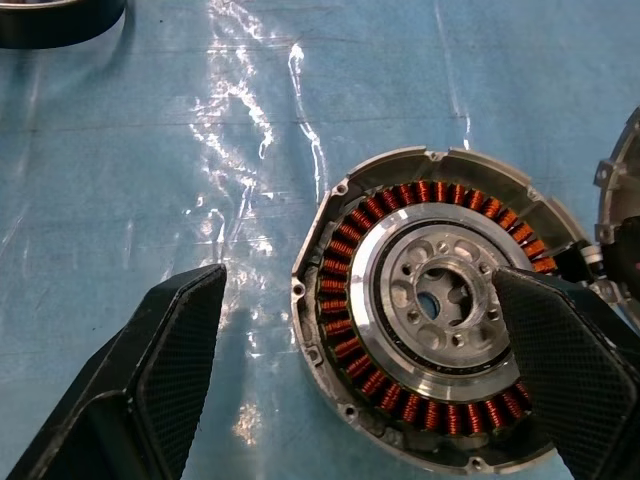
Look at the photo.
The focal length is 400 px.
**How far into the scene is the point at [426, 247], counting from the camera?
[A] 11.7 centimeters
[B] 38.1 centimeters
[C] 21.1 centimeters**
[A] 11.7 centimeters

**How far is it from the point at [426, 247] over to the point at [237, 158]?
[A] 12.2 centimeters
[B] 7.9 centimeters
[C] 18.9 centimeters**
[B] 7.9 centimeters

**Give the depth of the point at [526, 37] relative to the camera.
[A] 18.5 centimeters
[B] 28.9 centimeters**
[A] 18.5 centimeters

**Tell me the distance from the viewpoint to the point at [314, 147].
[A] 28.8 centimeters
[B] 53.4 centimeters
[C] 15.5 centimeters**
[C] 15.5 centimeters

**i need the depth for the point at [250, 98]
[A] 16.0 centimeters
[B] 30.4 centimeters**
[A] 16.0 centimeters

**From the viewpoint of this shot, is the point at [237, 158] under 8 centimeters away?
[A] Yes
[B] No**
[B] No

